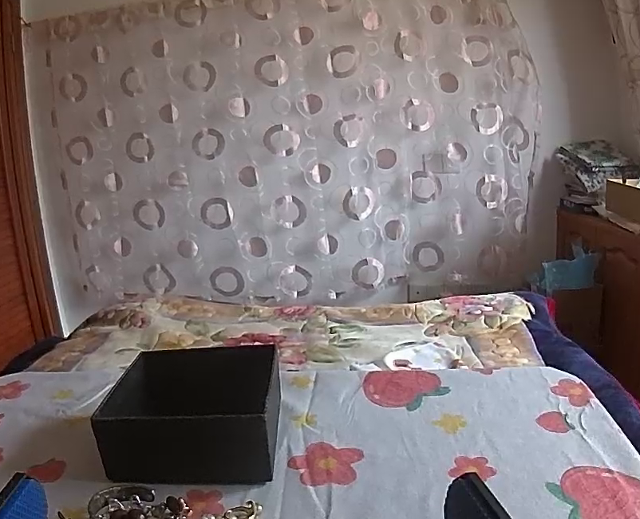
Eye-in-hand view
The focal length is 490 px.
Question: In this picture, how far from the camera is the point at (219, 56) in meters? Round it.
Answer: 2.0 m

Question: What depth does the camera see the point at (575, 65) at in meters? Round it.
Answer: 2.0 m

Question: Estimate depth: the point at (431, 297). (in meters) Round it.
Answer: 2.2 m

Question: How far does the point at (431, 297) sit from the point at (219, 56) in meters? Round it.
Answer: 1.4 m

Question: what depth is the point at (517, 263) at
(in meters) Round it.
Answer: 2.2 m

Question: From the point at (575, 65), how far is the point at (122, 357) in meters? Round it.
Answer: 2.3 m

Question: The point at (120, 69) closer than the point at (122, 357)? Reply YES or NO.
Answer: NO

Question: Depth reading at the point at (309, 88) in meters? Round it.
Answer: 2.1 m

